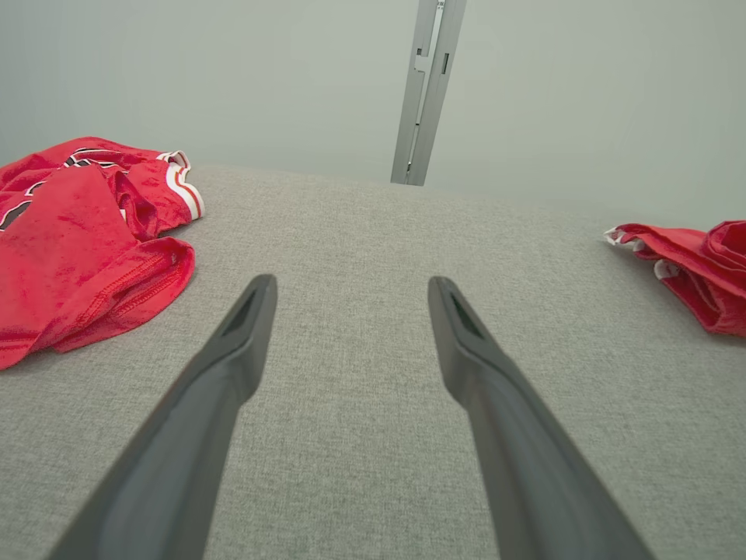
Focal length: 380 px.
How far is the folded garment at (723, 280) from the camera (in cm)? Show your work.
True span ≈ 8.4 cm
Endpoints: (715, 333), (733, 220)
Span in the image = sqrt((733 - 715)^2 + (333 - 220)^2) = 114 px
Distance from the camera = focal length * true span / span in the image = 380 * 8.4 / 114 = 28.0 cm
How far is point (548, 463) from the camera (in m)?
0.058
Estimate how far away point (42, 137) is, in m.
0.796
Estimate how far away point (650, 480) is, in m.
0.189
